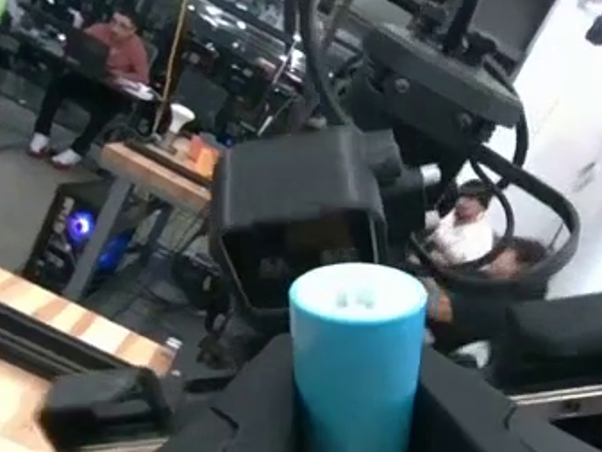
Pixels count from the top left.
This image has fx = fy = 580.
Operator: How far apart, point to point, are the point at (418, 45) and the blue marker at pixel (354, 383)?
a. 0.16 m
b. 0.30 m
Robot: a. 0.16 m
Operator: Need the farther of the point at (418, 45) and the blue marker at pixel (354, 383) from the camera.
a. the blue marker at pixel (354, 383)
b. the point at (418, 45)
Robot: b. the point at (418, 45)
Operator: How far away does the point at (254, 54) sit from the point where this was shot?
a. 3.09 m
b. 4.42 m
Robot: b. 4.42 m
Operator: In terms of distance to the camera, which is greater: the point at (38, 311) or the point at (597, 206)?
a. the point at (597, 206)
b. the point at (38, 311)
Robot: a. the point at (597, 206)
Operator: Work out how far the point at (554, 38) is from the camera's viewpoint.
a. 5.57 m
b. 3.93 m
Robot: b. 3.93 m
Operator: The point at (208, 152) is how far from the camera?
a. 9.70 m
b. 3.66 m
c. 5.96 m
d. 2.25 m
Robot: d. 2.25 m
